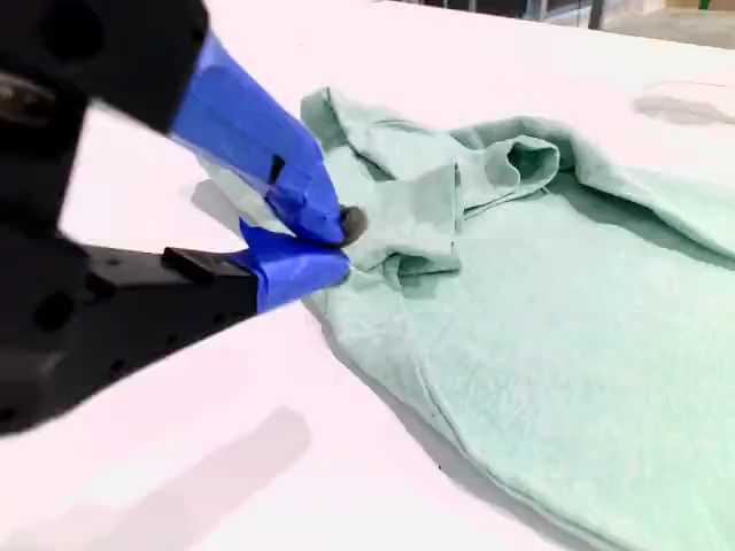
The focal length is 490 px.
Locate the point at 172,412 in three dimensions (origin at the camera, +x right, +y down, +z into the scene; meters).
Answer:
(-0.063, 0.046, 0.144)

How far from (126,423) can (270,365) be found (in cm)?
4.1

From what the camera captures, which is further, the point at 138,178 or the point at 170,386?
the point at 138,178

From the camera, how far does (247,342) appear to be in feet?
0.545

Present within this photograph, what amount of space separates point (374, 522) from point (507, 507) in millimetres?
31

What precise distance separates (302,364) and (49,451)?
0.226 ft

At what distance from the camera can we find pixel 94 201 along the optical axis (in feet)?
0.841

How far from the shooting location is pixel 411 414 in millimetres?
140

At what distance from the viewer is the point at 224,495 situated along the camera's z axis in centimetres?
12.3

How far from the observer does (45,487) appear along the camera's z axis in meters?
0.126

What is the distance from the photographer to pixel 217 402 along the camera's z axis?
146 millimetres

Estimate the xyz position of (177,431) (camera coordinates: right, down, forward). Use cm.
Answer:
(-5.9, 5.0, 13.9)

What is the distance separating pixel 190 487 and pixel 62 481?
3.3 cm

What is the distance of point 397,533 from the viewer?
11.3 centimetres

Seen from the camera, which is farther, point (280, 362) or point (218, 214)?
point (218, 214)

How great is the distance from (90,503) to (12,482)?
0.023 meters

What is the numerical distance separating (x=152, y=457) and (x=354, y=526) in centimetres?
5.8

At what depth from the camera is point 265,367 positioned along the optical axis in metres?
0.157

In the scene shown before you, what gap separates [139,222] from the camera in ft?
0.779

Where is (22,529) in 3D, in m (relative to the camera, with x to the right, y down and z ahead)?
(-0.086, 0.068, 0.118)

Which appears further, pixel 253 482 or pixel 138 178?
pixel 138 178
